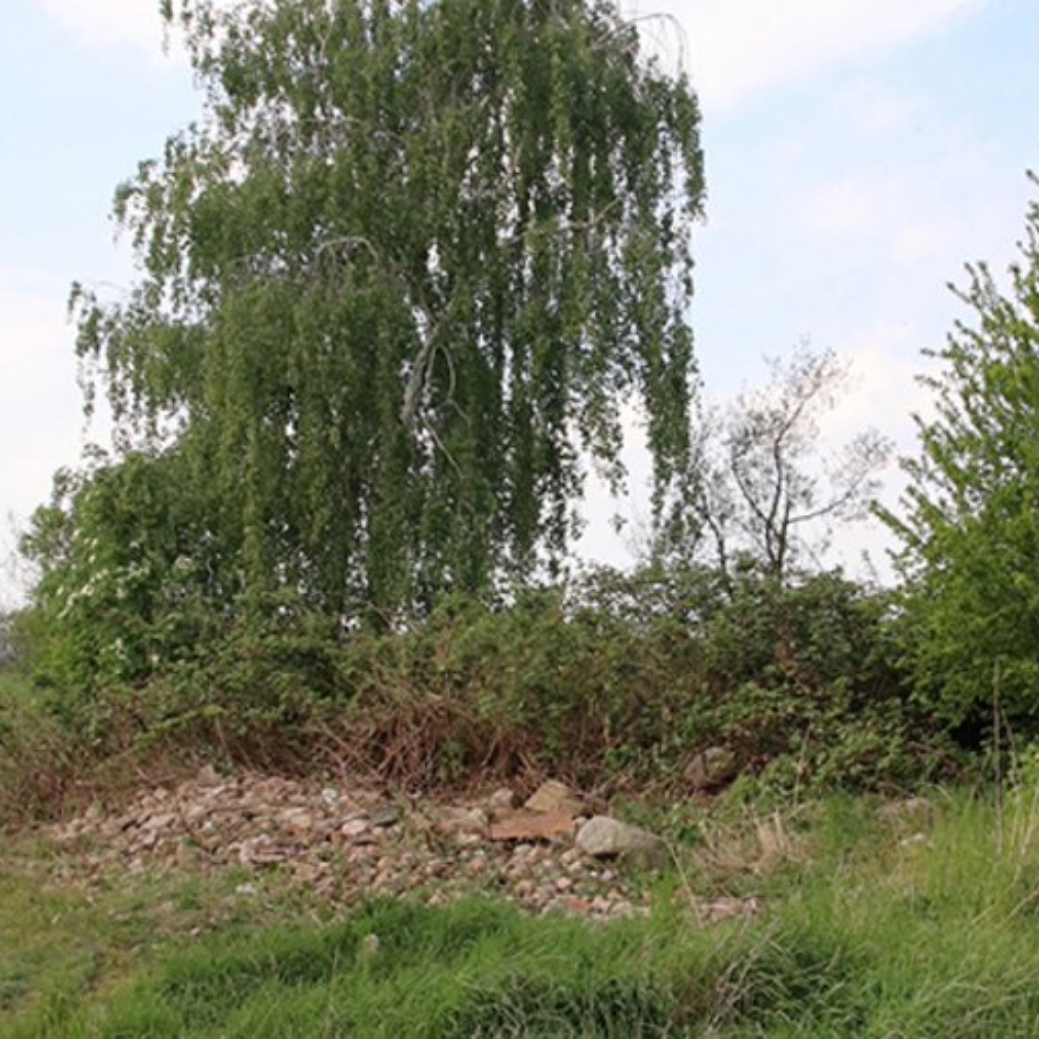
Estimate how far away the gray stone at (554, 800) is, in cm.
919.5
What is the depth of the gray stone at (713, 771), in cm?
982.8
